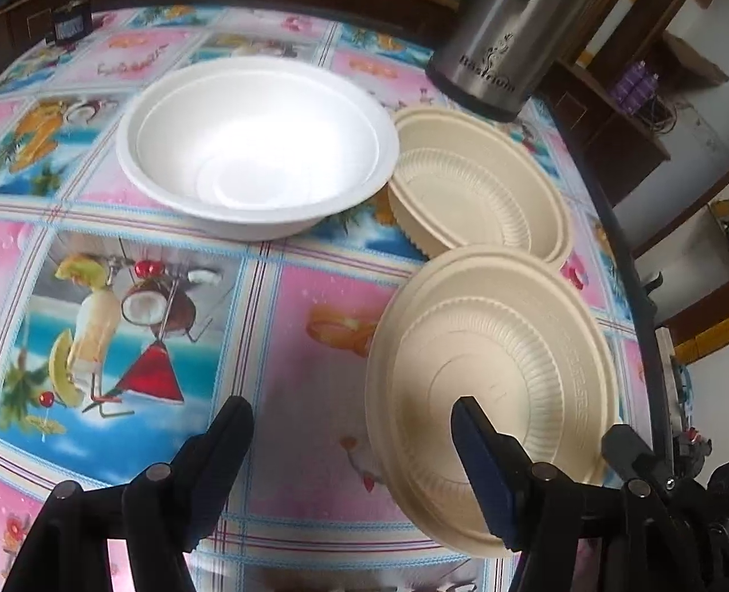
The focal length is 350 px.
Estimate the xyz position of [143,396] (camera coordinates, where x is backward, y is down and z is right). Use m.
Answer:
(-0.134, 0.045, -0.101)

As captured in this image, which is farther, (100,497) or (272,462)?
(272,462)

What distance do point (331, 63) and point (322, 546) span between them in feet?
1.317

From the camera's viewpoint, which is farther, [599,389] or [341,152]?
[341,152]

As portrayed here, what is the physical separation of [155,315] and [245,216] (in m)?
0.074

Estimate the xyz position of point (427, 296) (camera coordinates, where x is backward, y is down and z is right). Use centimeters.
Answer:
(-15.1, 0.0, 2.7)

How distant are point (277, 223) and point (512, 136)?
0.334 metres

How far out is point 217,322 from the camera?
16.2cm

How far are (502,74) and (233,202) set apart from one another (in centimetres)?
31.1

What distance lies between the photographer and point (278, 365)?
16.2 cm

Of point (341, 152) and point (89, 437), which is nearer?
point (89, 437)

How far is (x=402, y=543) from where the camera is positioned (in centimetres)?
13.8

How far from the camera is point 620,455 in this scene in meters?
0.114

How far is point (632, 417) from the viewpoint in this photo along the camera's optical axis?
0.728ft

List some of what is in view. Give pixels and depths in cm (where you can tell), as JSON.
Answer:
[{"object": "glossy fruit-print tablecloth", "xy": [300, 356], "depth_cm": 16.7}, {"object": "tall stainless-steel thermos jug", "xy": [518, 18]}]

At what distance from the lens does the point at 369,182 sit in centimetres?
15.6

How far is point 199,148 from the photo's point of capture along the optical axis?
195mm

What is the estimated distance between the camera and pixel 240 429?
0.317 feet
